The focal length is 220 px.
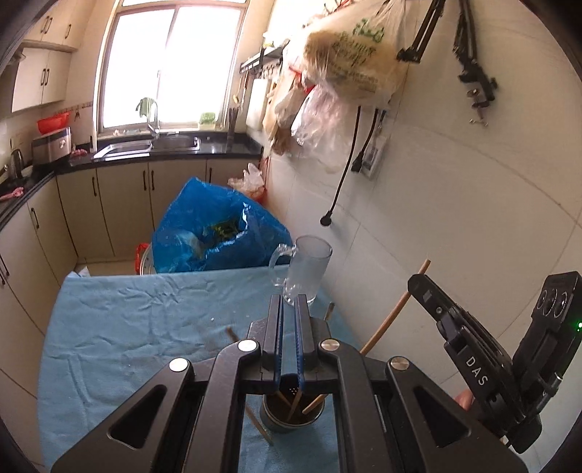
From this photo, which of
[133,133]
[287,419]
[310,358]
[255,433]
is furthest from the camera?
[133,133]

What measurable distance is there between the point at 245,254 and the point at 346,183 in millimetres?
362

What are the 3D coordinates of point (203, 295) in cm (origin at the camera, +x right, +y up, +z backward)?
(-19.6, -11.8, -47.5)

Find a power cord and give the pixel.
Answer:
[326,219]

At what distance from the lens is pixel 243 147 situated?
1429mm

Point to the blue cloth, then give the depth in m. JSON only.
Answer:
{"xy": [146, 327], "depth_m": 0.365}

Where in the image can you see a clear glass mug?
(303, 270)

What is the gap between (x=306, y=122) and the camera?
54.9 centimetres

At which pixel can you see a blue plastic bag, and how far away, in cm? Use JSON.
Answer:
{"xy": [214, 229], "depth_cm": 79.6}

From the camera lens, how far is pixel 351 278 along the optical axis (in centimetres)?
64.3

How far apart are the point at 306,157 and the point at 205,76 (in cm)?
136.2

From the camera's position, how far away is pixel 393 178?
1.541 feet

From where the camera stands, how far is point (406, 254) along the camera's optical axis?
455 millimetres

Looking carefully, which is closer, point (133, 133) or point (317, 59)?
point (317, 59)

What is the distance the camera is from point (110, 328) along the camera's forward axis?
0.33 metres

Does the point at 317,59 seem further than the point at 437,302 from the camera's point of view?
Yes

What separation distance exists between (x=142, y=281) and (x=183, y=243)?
10.03 inches

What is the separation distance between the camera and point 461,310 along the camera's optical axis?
12.0 centimetres

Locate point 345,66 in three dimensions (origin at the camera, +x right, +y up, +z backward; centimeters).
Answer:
(11.5, 35.8, -33.7)

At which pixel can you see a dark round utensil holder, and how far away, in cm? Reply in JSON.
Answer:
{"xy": [291, 412], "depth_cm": 24.6}

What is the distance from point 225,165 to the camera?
129.6 cm

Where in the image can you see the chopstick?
[396,308]

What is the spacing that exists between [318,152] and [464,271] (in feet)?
1.58
